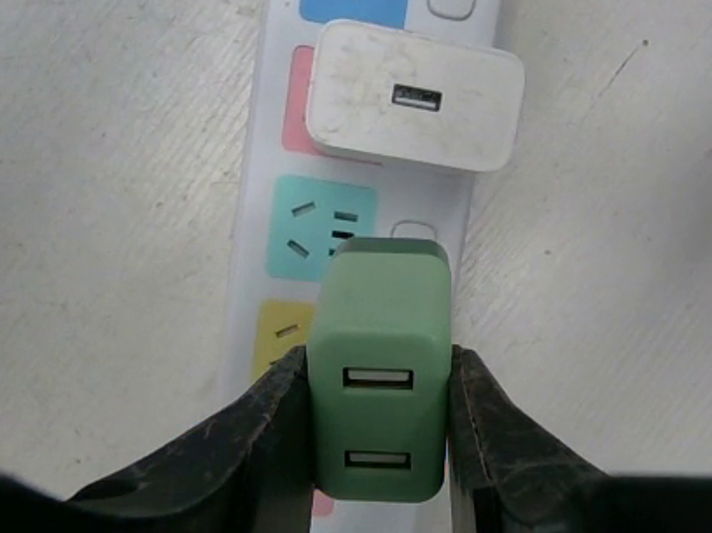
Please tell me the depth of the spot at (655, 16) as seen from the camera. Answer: 262 mm, roughly.
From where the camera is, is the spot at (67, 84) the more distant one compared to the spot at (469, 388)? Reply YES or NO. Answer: YES
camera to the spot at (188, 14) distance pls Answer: About 250 mm from the camera.
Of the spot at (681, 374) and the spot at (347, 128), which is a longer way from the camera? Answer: Looks like the spot at (681, 374).
